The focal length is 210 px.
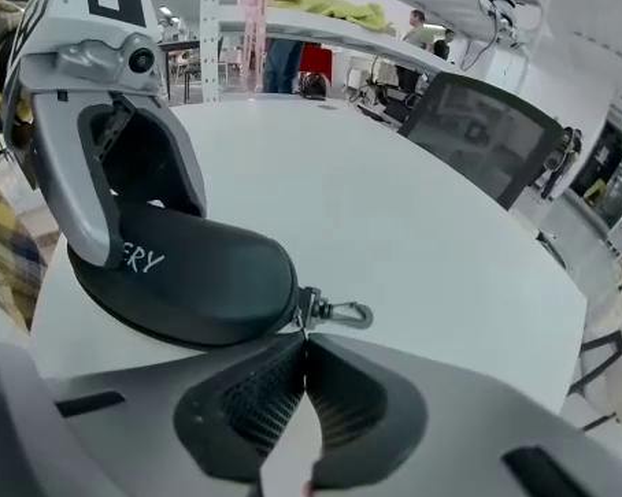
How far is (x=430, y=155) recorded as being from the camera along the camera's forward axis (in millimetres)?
380

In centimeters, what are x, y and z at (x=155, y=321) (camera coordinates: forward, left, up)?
(8.1, 7.2, -3.5)

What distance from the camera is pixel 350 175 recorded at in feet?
0.906

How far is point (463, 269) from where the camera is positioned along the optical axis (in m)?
0.192

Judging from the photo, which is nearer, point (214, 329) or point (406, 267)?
point (214, 329)

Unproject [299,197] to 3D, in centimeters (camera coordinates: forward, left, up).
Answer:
(23.2, 1.3, 5.8)

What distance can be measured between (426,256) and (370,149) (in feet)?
0.795

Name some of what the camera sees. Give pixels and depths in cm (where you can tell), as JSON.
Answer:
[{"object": "case", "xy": [189, 279]}, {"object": "black office chair", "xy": [487, 136], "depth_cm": 46.6}, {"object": "clip", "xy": [341, 314], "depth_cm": 14.9}]

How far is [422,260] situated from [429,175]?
0.203 metres

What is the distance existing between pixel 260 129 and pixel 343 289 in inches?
13.69

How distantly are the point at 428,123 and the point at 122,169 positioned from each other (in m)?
0.838

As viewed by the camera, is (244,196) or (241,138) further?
(241,138)

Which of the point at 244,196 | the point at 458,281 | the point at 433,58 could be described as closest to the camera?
the point at 458,281

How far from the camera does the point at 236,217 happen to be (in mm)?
198

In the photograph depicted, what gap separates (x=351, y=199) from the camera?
242mm

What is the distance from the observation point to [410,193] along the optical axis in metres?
0.268

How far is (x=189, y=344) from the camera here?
8.5 cm

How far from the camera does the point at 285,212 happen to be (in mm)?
212
